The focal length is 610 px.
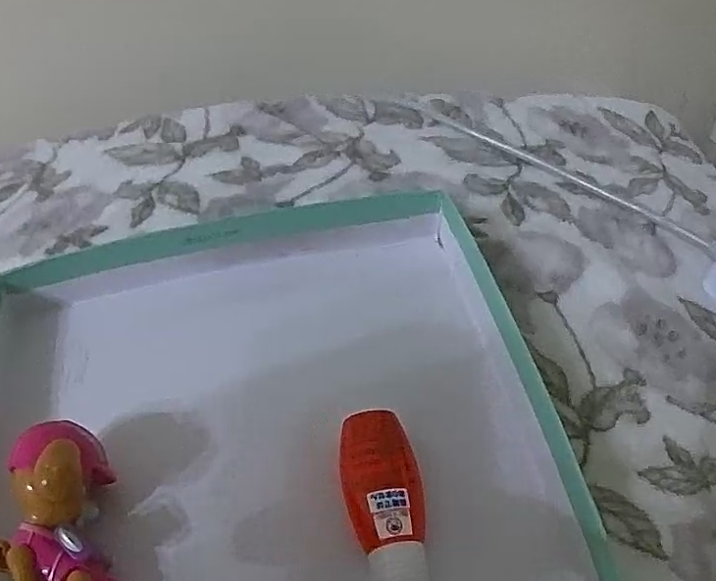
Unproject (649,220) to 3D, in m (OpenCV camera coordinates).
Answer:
(0.178, -0.050, 0.342)

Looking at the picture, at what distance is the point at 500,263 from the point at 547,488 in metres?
0.129

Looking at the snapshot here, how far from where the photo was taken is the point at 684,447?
23.4 cm

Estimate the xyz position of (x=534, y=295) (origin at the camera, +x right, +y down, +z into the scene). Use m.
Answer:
(0.087, 0.000, 0.293)

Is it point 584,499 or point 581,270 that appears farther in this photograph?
point 581,270

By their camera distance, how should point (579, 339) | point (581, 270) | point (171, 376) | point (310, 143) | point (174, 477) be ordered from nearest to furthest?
point (174, 477)
point (171, 376)
point (579, 339)
point (581, 270)
point (310, 143)

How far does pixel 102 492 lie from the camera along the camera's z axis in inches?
8.46

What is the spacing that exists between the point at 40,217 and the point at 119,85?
0.423 ft

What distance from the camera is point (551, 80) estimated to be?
45.1cm

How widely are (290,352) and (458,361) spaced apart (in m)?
0.073

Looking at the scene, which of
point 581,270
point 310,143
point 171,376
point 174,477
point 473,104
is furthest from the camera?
point 473,104

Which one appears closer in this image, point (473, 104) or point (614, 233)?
point (614, 233)

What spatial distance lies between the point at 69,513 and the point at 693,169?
440 millimetres

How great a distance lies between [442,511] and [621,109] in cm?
36.8

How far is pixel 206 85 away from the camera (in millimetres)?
425

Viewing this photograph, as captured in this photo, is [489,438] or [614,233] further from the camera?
[614,233]

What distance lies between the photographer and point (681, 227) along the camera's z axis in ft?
1.120

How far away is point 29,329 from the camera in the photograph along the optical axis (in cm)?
27.4

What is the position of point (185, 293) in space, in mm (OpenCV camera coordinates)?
(-84, 0, 287)

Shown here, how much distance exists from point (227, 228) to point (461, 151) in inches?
6.66

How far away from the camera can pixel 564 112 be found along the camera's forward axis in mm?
429

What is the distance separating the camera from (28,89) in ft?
1.306

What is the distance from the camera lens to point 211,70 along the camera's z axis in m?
0.418
